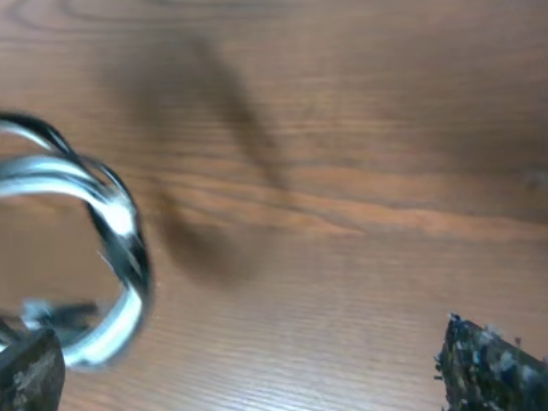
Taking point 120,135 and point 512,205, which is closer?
point 512,205

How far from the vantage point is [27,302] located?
0.39m

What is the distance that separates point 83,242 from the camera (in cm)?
38.7

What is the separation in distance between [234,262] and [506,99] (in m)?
0.22

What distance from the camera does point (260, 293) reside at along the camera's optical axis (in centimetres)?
32.3

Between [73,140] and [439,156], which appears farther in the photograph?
[73,140]

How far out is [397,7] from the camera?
35.0cm

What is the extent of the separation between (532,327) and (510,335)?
0.01 meters

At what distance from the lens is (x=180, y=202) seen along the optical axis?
36.5 cm

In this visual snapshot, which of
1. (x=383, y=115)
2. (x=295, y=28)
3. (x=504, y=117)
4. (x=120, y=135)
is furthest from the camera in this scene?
(x=120, y=135)

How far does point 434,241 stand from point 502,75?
0.13 meters

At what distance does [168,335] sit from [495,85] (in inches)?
11.93

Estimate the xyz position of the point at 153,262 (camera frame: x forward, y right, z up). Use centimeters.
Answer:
(35.8, -10.2, -4.8)

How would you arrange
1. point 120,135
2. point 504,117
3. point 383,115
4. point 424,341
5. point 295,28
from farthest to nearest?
1. point 120,135
2. point 295,28
3. point 383,115
4. point 504,117
5. point 424,341

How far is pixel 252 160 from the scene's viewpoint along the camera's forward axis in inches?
13.95

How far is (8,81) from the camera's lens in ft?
1.57

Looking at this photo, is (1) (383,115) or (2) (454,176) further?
(1) (383,115)

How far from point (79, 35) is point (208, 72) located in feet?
0.59

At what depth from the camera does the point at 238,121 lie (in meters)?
0.37

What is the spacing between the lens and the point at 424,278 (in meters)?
0.29

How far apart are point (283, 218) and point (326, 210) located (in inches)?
1.30

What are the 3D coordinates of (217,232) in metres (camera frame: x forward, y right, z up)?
(0.347, -0.046, -0.022)

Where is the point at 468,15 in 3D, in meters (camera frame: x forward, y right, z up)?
(0.330, 0.143, 0.140)
